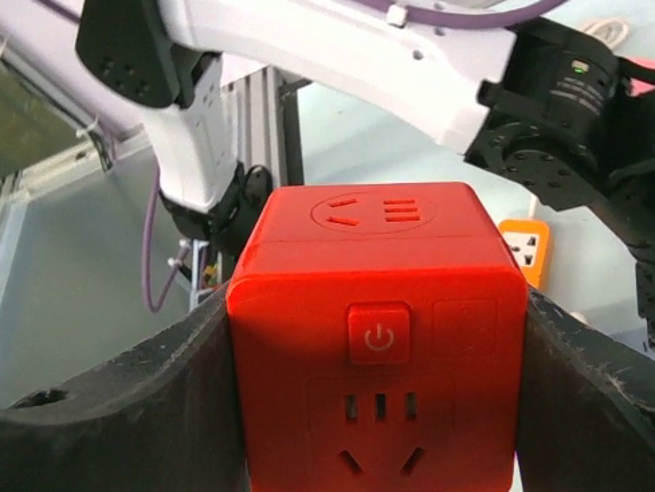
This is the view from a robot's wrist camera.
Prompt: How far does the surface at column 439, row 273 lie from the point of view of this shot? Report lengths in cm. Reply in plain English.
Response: Maybe 10.9 centimetres.

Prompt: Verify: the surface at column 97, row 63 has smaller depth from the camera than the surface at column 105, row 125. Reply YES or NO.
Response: YES

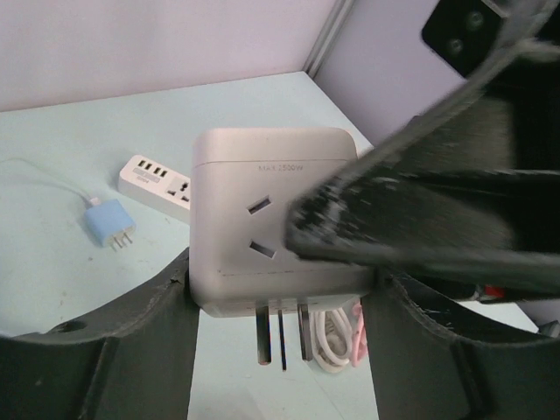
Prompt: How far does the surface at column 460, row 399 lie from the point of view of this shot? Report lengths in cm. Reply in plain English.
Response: Maybe 6.6 centimetres.

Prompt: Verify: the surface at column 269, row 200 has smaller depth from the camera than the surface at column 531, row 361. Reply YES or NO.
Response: NO

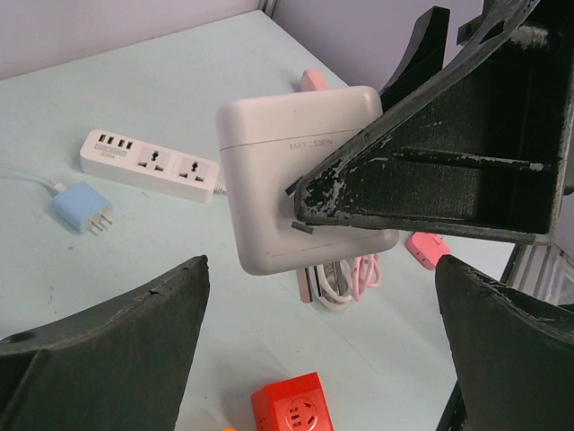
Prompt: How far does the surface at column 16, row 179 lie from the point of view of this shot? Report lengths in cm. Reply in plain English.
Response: Maybe 46.8 centimetres.

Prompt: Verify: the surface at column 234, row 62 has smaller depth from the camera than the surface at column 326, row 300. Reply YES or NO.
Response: NO

